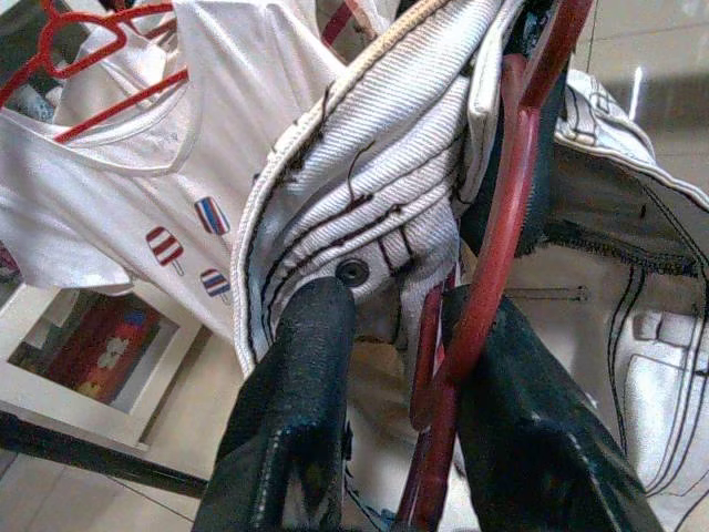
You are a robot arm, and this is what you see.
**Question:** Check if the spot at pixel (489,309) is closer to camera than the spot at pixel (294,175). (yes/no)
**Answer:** Yes

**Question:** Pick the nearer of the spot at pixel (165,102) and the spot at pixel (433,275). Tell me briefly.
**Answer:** the spot at pixel (433,275)

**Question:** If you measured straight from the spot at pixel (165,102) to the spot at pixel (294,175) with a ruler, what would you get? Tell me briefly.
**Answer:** Straight line: 41.4 centimetres.

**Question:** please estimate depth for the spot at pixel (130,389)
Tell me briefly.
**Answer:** 107.1 centimetres or so.

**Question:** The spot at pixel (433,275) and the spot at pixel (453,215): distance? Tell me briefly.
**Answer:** roughly 1.5 centimetres

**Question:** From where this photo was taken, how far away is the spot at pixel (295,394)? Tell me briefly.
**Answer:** That's 6.3 centimetres.

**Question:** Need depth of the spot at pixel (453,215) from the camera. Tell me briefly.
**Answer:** Around 10.7 centimetres.

